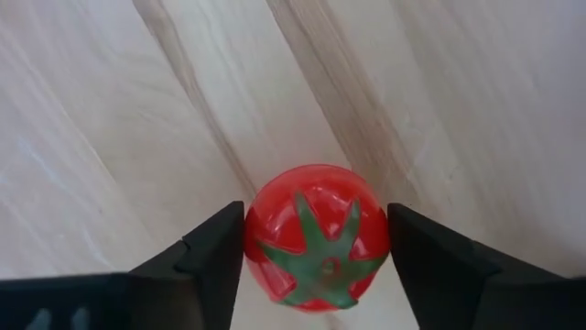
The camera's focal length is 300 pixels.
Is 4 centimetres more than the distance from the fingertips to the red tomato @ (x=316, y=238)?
yes
